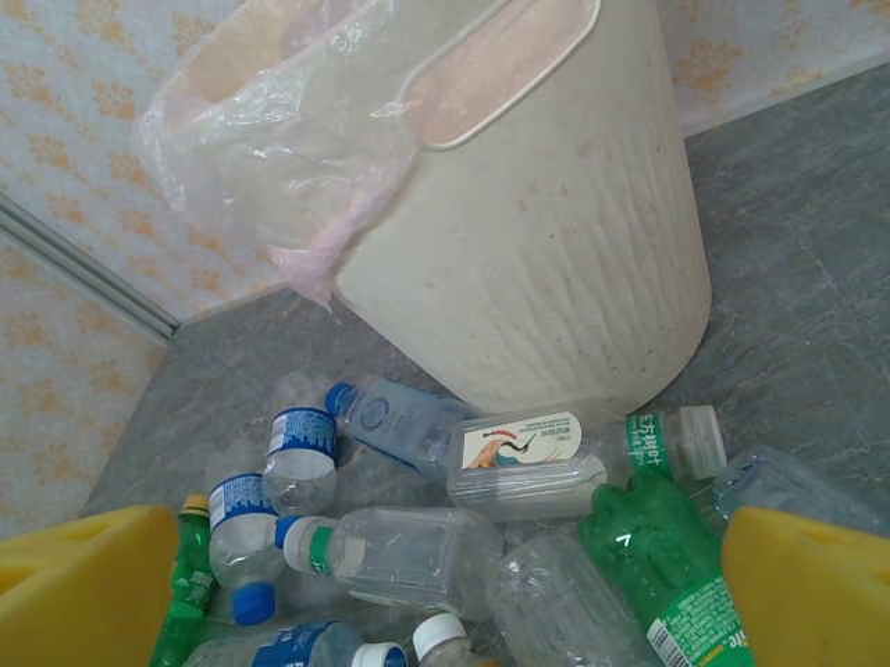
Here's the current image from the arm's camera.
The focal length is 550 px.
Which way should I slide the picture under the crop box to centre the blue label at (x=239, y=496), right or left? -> right
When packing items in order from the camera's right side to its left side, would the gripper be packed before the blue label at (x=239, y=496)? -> yes
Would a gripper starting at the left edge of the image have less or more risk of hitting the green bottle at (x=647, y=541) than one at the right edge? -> less
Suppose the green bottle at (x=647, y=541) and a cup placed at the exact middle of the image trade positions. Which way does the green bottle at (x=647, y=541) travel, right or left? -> left
